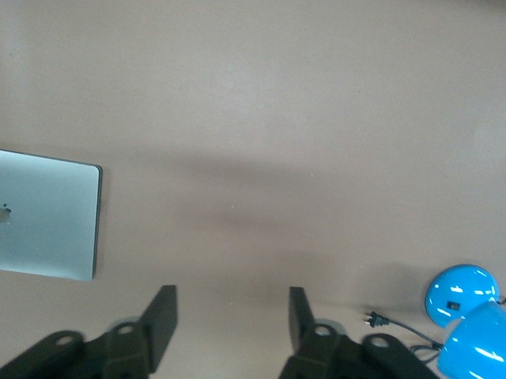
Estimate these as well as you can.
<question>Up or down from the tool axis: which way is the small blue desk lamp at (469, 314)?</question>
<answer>It's down.</answer>
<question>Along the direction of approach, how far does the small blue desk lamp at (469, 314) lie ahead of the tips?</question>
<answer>Approximately 18.9 centimetres.</answer>
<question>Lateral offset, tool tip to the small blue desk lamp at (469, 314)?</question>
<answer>Estimate: 27.2 centimetres to the right.</answer>
